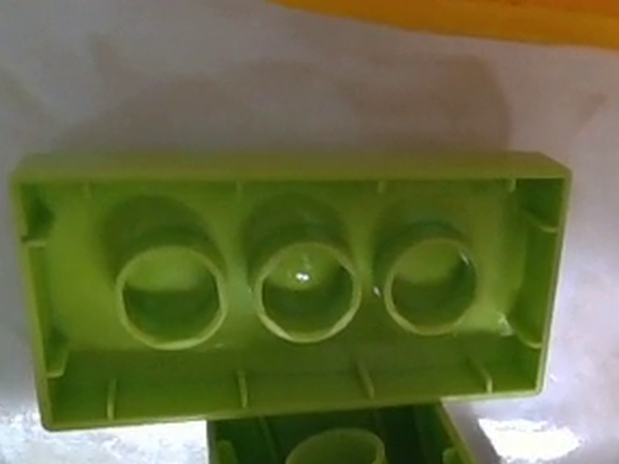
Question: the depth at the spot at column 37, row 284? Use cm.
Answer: 9.8 centimetres

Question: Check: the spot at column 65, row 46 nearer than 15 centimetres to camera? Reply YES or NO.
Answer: YES

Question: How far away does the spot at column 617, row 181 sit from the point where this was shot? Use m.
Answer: 0.118 metres

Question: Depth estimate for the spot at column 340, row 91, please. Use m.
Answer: 0.108 metres

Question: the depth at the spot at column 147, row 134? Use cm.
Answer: 10.7 centimetres

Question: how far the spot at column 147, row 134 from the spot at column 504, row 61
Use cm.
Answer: 4.6 centimetres

